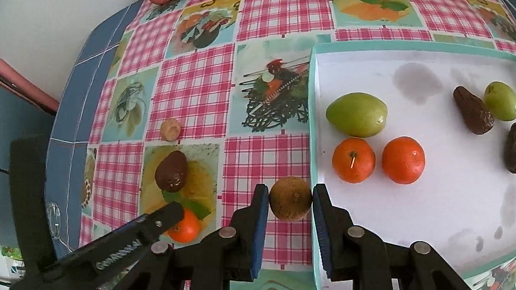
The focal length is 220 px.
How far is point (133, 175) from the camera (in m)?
0.24
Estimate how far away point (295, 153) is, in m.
0.21
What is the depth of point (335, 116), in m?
0.18
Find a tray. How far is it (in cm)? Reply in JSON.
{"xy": [466, 194], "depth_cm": 15.9}
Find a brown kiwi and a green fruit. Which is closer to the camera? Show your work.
Brown kiwi: pixel (289, 194), depth ≈ 11.5 cm
Green fruit: pixel (360, 114), depth ≈ 17.2 cm
Depths: 11.5 < 17.2
Closer: brown kiwi
